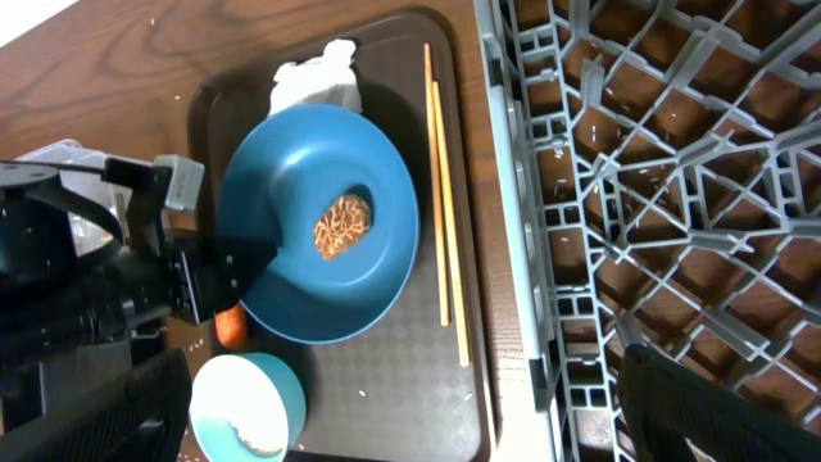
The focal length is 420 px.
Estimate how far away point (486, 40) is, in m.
0.246
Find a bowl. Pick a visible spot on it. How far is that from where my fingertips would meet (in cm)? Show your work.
Where the fingertips would meet: pixel (405, 381), depth ≈ 9.5 cm
Bowl: pixel (317, 154), depth ≈ 39.4 cm
Ahead = object depth − fingertip depth = 39.4 − 9.5 = 29.9 cm
Right of the fingertips ≈ -8.4 cm
Down from the fingertips ≈ -10.5 cm
Total distance = √(ahead² + right² + down²) = √(29.9² + (-8.4)² + (-10.5)²) = 32.8 cm
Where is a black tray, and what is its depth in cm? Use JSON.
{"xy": [420, 417], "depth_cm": 36.6}
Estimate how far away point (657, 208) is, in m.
0.279
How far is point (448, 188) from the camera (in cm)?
35.0
